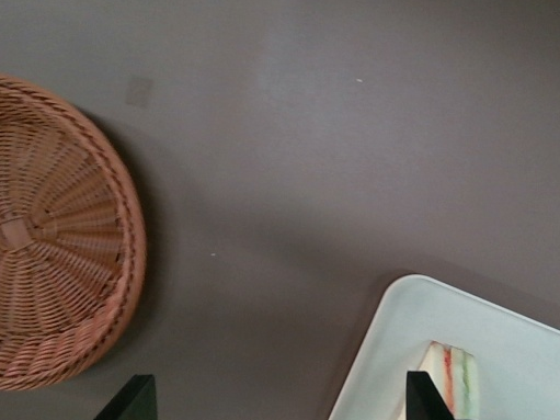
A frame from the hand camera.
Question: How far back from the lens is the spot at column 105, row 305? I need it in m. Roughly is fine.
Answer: 0.44 m or so.

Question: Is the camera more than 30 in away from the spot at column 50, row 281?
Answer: no

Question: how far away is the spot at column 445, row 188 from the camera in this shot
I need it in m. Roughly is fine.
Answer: Estimated at 0.40 m.

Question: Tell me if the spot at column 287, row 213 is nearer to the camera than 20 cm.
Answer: no

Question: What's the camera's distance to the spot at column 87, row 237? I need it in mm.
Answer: Around 436 mm.

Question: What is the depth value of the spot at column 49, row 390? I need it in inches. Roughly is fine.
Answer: Maybe 19 in.

